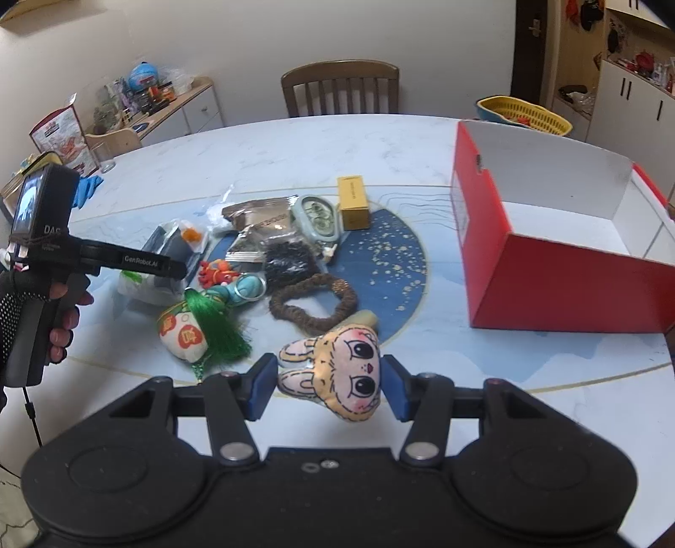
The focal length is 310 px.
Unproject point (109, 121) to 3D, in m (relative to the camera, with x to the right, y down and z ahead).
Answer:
(-0.771, -0.581, 0.774)

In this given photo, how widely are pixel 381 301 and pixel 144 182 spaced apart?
0.542 m

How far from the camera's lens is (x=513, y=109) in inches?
18.82

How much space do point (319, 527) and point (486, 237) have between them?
23.3 cm

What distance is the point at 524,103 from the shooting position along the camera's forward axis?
45.8cm

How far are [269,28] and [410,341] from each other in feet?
4.226

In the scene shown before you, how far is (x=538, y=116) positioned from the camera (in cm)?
44.9

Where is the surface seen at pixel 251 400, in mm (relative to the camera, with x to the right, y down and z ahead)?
(-25, 36, 94)

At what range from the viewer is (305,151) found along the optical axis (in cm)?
50.5

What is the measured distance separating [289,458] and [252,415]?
0.042m

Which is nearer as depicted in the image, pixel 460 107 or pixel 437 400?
pixel 437 400

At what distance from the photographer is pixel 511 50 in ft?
2.812

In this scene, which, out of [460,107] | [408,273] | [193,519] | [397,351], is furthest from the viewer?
[460,107]

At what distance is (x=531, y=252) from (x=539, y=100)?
328.2 cm

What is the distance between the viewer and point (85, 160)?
620mm

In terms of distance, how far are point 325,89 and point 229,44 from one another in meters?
0.460

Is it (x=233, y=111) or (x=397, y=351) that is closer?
(x=397, y=351)

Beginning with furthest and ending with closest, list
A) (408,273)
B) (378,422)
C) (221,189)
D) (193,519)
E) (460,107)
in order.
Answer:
(460,107)
(221,189)
(408,273)
(378,422)
(193,519)

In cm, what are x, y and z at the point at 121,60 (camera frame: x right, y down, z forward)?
(-89.2, -96.8, 83.3)

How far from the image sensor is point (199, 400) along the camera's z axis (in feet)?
0.285

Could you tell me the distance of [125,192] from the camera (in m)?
0.522

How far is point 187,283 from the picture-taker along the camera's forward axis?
1.067 feet

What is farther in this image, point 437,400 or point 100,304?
point 100,304
